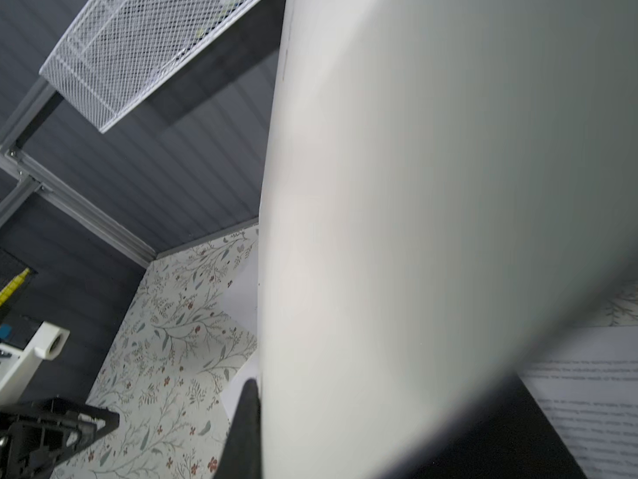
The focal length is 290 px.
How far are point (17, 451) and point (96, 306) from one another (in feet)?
2.084

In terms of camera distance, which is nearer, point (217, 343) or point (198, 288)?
point (217, 343)

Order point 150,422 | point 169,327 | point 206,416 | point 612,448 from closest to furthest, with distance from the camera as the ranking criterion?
point 612,448 → point 206,416 → point 150,422 → point 169,327

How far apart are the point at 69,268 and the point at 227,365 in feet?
1.824

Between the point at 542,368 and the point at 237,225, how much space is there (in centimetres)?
60.5

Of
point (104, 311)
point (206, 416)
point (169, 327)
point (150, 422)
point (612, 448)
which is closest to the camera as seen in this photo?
point (612, 448)

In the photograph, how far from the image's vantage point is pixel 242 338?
1.681 ft

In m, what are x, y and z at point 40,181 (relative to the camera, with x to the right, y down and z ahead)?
(-0.714, -0.139, 0.626)

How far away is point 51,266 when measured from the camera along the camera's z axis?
64.4 centimetres

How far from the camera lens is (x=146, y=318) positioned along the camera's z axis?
693 millimetres

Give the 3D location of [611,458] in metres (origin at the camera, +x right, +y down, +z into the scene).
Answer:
(0.220, 0.157, 0.282)

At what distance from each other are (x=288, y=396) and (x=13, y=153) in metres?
0.917

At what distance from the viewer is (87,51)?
323 millimetres

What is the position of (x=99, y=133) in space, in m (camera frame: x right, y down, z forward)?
(-0.479, -0.217, 0.553)

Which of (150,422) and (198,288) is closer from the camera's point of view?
(150,422)

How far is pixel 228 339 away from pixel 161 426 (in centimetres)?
17.9

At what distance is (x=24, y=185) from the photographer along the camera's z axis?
598mm

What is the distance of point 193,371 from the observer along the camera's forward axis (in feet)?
1.710

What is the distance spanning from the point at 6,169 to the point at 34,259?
0.215 meters

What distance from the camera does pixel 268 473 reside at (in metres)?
0.065

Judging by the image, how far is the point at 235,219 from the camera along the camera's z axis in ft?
2.456

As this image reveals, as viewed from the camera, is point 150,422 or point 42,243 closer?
point 150,422

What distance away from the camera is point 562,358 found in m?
0.327
